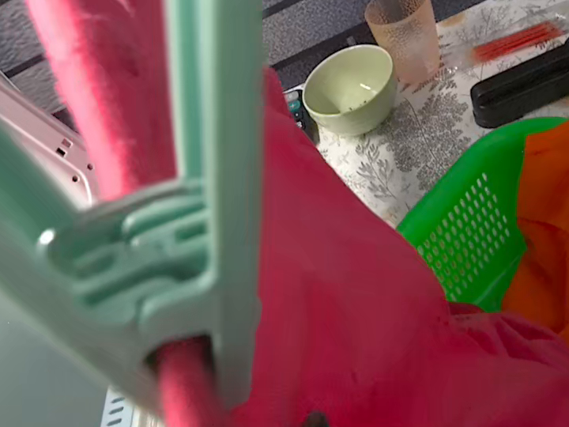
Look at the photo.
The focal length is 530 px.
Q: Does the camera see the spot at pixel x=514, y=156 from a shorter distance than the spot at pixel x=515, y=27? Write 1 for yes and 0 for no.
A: 1
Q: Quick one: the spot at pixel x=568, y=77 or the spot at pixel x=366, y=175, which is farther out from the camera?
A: The spot at pixel x=366, y=175
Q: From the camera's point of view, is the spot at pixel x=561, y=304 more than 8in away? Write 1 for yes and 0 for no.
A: 1
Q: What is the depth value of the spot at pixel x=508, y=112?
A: About 21.7in
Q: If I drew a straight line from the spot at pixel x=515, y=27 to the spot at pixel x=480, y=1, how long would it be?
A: About 5.9in
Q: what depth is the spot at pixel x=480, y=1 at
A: About 29.9in
